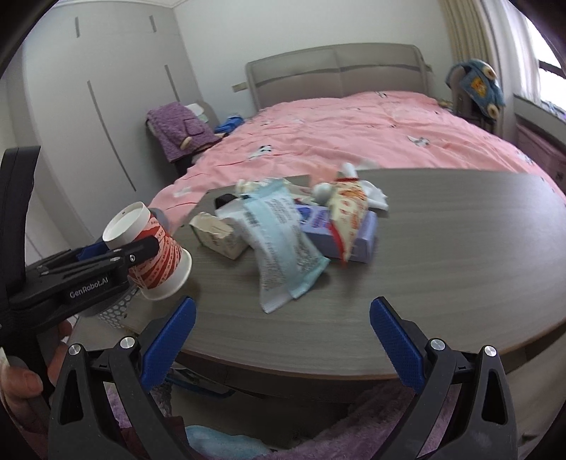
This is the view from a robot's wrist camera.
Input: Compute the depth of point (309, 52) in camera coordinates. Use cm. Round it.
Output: Maybe 158 cm.
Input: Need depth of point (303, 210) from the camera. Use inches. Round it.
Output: Point (303, 210) sits about 9 in away.
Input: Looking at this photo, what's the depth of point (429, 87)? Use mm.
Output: Maybe 1465 mm.
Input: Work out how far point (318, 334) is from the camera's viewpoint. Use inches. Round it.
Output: That's 6 in.
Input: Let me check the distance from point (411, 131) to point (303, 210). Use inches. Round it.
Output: About 27 in apart.
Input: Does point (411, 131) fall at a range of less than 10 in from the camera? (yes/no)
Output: No.
